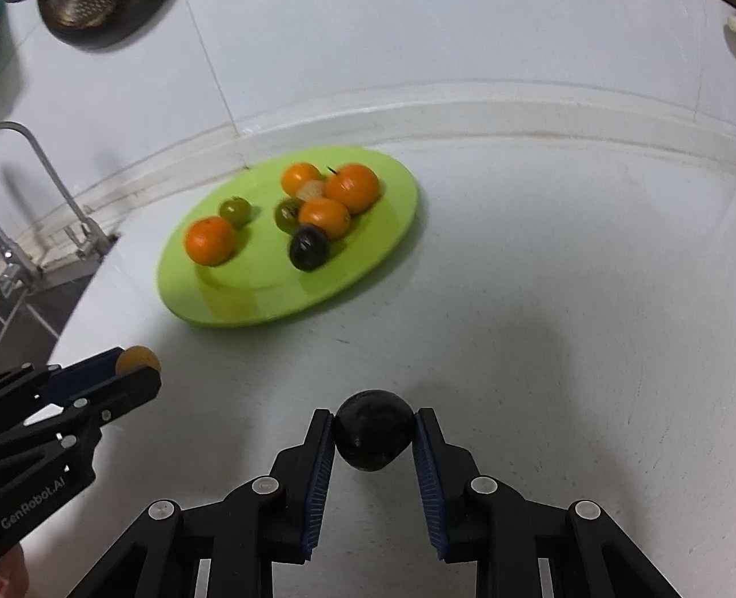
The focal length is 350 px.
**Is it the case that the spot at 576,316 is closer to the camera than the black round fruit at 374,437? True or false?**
False

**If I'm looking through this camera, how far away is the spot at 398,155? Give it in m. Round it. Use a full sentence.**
In this image, the depth of the spot at 398,155 is roughly 0.34 m.

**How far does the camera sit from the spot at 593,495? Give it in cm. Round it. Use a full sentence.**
The spot at 593,495 is at a depth of 11 cm.

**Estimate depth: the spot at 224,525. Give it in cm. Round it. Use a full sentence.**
The spot at 224,525 has a depth from the camera of 6 cm.

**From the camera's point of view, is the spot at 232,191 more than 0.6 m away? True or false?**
False

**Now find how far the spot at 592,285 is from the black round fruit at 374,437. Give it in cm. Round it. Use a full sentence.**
The actual distance between the black round fruit at 374,437 and the spot at 592,285 is close to 17 cm.

